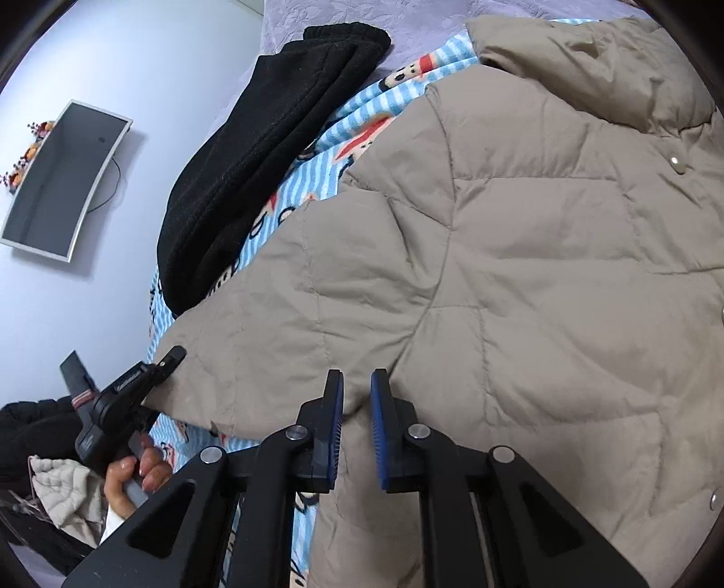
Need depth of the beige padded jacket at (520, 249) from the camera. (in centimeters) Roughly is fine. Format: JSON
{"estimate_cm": 12}

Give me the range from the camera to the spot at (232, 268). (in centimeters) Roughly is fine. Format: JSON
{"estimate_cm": 32}

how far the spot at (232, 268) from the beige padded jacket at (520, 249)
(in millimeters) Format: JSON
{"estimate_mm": 311}

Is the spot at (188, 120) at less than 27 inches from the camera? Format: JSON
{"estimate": false}

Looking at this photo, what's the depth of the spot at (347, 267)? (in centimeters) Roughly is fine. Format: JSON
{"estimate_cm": 16}

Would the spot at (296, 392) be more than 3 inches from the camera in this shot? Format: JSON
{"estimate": true}

